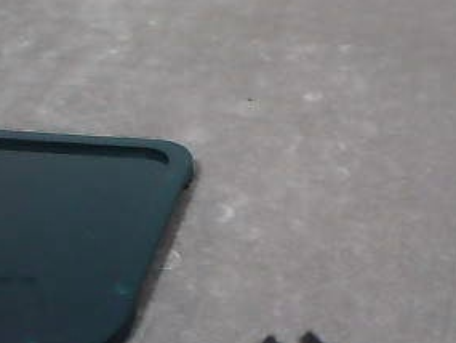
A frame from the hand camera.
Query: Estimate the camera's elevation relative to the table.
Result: It's 21.0cm up.
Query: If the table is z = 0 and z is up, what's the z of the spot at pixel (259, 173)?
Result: Its height is 0.0cm.
